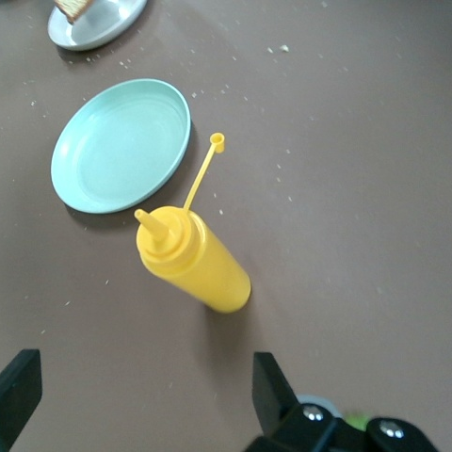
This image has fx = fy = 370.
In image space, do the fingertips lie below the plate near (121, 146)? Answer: Yes.
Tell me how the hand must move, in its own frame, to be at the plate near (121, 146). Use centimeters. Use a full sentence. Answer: Measured from the fingertips in the gripper's own frame, the plate near (121, 146) lies 5.6 centimeters to the left, 12.9 centimeters up and 33.1 centimeters forward.
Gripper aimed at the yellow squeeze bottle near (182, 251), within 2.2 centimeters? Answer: no
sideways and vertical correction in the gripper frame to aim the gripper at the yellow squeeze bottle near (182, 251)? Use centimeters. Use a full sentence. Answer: The alignment correction needed for the yellow squeeze bottle near (182, 251) in the gripper's frame is 1.6 centimeters to the right and 3.9 centimeters up.
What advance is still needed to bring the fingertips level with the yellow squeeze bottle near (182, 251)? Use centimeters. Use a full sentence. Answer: Depth-wise, along the approach, the yellow squeeze bottle near (182, 251) lies in front of the fingers by 5.8 centimeters.
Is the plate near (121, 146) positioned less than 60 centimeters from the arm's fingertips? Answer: yes
